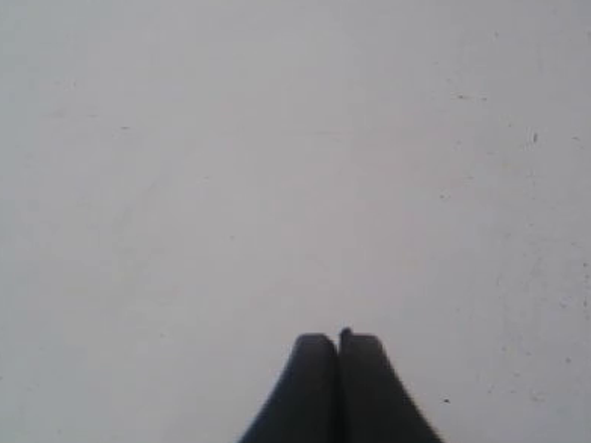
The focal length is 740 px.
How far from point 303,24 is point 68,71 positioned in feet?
0.39

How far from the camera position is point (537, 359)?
25.9cm

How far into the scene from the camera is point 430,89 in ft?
1.17

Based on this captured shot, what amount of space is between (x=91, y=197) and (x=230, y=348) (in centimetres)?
8.4

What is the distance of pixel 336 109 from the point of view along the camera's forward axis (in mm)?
338

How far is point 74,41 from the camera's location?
348 mm

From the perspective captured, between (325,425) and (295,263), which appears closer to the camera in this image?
(325,425)

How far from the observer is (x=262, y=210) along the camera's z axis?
29.0cm

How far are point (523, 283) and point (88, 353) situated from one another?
0.518 feet

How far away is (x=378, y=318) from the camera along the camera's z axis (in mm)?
263

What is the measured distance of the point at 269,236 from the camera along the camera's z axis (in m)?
0.28

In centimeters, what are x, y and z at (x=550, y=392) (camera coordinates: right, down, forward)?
(8.6, 5.7, 25.0)

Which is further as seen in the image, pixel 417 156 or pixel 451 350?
pixel 417 156

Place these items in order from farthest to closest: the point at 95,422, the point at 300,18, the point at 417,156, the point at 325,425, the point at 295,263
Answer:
the point at 300,18, the point at 417,156, the point at 295,263, the point at 95,422, the point at 325,425

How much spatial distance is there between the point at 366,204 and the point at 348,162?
2.5 cm

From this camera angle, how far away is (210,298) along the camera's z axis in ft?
0.85

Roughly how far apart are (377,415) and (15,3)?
0.33m

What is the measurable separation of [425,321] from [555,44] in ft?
0.68

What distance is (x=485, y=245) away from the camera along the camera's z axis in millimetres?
291

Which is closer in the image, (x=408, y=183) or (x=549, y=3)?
(x=408, y=183)

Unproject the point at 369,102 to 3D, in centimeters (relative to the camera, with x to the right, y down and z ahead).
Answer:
(3.5, -5.6, 34.4)

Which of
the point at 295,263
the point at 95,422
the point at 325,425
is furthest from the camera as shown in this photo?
the point at 295,263

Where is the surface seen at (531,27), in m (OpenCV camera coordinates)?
(0.130, -0.107, 0.404)
